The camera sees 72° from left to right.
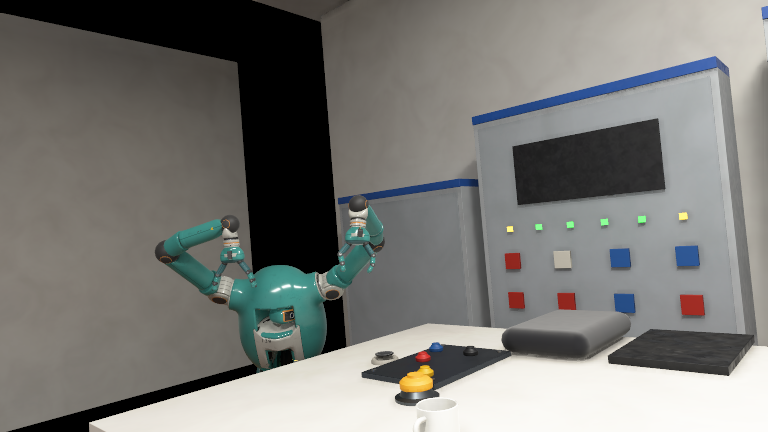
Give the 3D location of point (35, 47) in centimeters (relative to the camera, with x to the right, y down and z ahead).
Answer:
(-286.7, -138.6, 432.3)

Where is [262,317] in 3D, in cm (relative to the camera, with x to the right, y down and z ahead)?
(-53.2, 44.4, 230.1)

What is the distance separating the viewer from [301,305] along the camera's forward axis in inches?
89.19

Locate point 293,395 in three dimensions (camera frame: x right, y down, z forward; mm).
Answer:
(-271, 538, 1575)

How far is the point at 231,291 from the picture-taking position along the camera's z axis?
7.427 ft

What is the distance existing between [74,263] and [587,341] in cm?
422.5

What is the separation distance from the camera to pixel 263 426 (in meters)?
1.328

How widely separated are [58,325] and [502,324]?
3567 mm

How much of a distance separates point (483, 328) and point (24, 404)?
12.361 feet

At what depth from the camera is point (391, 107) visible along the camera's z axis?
4.169m

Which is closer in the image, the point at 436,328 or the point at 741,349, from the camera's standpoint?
the point at 741,349

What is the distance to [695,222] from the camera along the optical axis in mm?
2347

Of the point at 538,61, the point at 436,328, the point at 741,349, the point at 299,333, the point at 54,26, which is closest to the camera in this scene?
the point at 741,349

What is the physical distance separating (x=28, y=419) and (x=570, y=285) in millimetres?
4141

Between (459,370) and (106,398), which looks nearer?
(459,370)

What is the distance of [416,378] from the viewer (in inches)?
56.16

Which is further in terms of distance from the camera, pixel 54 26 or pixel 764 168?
pixel 54 26

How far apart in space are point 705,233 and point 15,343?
4689mm

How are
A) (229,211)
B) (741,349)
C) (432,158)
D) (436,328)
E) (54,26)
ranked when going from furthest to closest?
(229,211) → (54,26) → (432,158) → (436,328) → (741,349)

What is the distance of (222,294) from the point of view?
2243mm

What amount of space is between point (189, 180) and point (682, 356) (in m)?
4.674

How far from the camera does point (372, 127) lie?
14.160 ft

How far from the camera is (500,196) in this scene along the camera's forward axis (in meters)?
3.008
